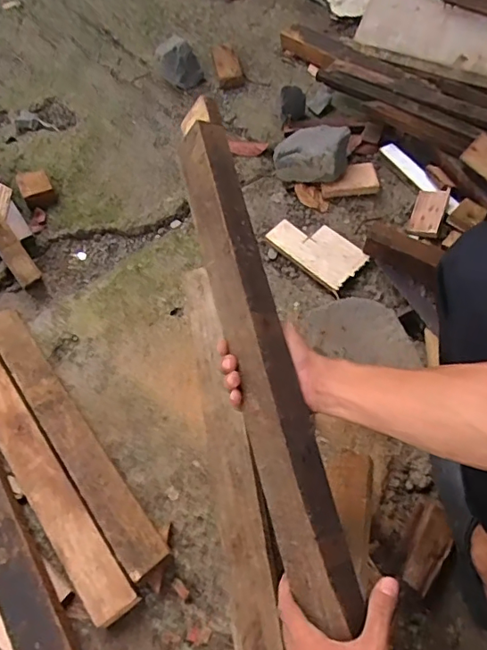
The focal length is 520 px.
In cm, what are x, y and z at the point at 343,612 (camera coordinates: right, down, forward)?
(8.9, 25.4, 45.9)

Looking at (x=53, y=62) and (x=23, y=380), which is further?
(x=53, y=62)

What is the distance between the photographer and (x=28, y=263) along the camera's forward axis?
94.2 centimetres

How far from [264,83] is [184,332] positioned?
675 millimetres

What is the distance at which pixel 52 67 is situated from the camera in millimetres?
1260

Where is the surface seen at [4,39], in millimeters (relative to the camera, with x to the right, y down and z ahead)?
(-613, -729, 1331)

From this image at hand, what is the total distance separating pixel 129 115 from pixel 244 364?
87.4 centimetres

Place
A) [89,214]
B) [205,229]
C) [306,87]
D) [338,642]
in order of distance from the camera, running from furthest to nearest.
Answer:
[306,87] → [89,214] → [205,229] → [338,642]

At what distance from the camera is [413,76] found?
1116 mm

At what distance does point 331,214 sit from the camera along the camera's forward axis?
1.023m

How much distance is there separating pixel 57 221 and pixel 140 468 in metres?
0.545

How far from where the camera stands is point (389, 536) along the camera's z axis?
75.3 cm

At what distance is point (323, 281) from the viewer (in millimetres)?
947

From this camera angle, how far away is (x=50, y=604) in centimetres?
65.7

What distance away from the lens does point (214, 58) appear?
122.0 cm

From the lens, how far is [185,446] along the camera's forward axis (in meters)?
0.801

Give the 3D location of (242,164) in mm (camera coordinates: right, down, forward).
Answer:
(-3, -340, 1106)

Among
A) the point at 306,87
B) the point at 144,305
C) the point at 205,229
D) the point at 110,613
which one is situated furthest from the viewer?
the point at 306,87

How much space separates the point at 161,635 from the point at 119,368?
0.396m

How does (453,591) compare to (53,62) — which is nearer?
(453,591)

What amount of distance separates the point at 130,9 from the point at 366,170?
792mm

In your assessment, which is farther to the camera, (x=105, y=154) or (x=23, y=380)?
(x=105, y=154)

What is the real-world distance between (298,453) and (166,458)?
0.359 meters
